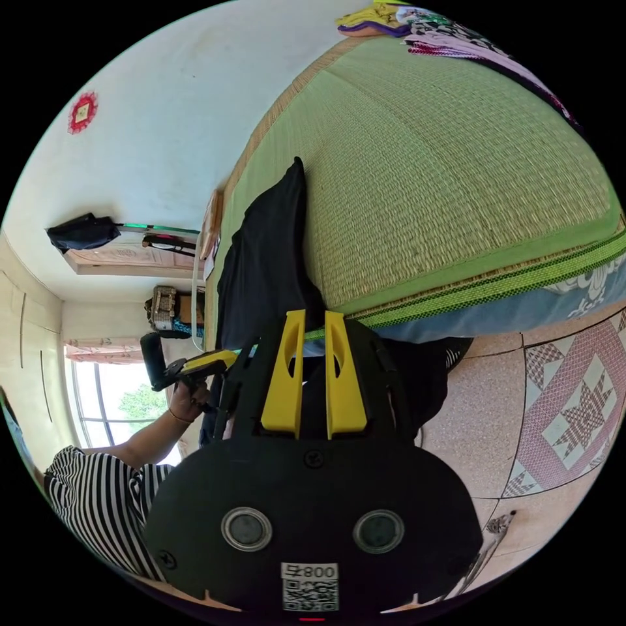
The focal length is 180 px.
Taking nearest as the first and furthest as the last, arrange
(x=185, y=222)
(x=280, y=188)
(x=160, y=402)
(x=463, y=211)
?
(x=463, y=211), (x=280, y=188), (x=185, y=222), (x=160, y=402)

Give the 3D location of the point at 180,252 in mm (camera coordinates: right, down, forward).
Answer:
(-1361, -666, 1479)

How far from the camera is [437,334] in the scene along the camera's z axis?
0.610 feet

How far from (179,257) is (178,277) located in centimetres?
52.1

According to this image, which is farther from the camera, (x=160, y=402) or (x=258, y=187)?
(x=160, y=402)

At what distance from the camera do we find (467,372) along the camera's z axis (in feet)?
1.93

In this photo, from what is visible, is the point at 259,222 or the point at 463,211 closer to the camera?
the point at 463,211

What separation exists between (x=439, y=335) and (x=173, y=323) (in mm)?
3347

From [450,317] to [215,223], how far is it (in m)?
1.32

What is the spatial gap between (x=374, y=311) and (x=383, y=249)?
0.07m

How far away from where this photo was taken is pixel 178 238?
4.608 ft

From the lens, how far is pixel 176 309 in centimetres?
246.8

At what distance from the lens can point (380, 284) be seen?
0.622 ft

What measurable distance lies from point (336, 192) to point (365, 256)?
13.5cm

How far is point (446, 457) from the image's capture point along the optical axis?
58.0 centimetres

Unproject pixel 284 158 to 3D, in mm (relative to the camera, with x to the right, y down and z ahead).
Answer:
(-89, -462, 405)

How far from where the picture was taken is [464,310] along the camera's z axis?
0.13m

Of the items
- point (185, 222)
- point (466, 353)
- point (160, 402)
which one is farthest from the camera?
point (160, 402)

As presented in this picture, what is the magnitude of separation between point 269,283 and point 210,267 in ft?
3.34

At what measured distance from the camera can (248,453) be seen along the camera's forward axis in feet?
0.15

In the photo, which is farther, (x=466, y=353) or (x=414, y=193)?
(x=466, y=353)

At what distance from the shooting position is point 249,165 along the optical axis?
0.67 m

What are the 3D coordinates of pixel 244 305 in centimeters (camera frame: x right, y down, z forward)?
(-20.3, -3.7, 50.4)
